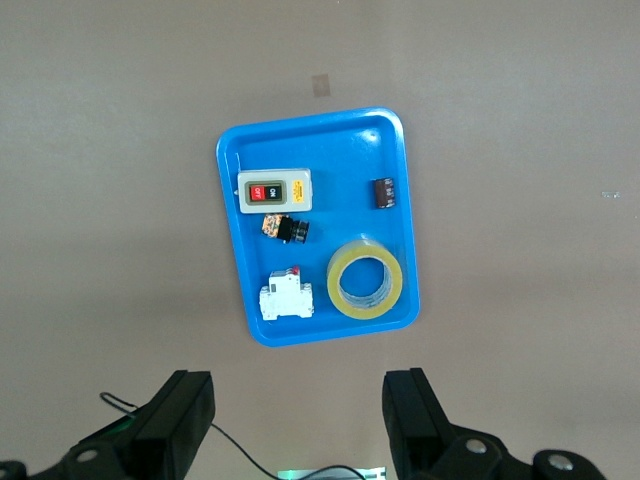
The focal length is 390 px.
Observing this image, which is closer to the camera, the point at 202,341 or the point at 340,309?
the point at 340,309

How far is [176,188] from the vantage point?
0.57 metres

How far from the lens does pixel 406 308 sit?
60.4 cm

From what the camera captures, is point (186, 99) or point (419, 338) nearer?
point (186, 99)

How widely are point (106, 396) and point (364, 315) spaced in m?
0.45

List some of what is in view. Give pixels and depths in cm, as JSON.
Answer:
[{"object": "moulded plastic tray", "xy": [233, 200], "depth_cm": 54.9}, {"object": "tape", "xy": [366, 279], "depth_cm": 61.6}]

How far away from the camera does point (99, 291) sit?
60.3cm

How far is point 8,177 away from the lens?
56.4 cm

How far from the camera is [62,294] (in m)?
0.60

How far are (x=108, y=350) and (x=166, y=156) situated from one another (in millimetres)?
329

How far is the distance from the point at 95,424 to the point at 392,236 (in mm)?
588

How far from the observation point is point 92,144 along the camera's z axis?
55.8 cm

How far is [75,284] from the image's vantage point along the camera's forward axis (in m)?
0.60

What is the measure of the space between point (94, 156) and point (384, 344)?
1.742 feet

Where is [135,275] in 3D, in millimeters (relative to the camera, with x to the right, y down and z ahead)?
(-292, 48, 600)

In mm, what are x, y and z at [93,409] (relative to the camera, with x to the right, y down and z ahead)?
(-385, 277, 644)

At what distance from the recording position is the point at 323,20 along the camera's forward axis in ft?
1.76

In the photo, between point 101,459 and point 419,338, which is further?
point 419,338
